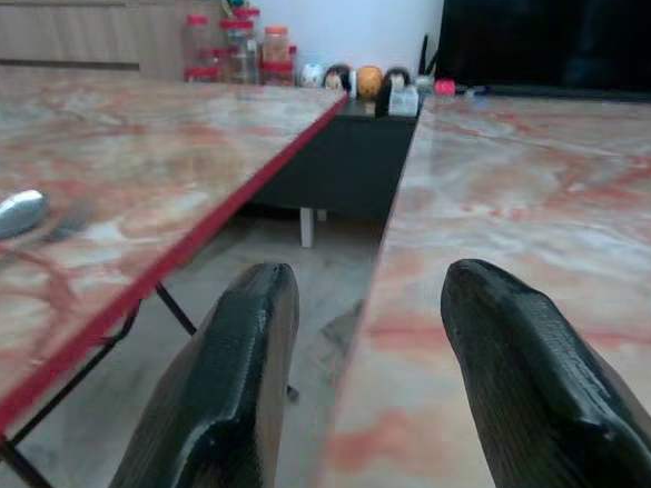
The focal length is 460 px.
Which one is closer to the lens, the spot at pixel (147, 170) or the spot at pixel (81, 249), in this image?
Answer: The spot at pixel (81, 249) is nearer the lens.
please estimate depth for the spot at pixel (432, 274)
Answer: It's 0.299 meters away.
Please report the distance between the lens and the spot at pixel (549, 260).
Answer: Roughly 0.311 meters from the viewpoint.
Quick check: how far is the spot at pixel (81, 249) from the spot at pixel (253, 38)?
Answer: Looks like 1.372 meters.
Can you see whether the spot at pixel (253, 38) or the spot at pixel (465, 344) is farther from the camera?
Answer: My answer is the spot at pixel (253, 38).
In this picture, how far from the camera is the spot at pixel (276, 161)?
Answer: Maybe 0.537 meters.
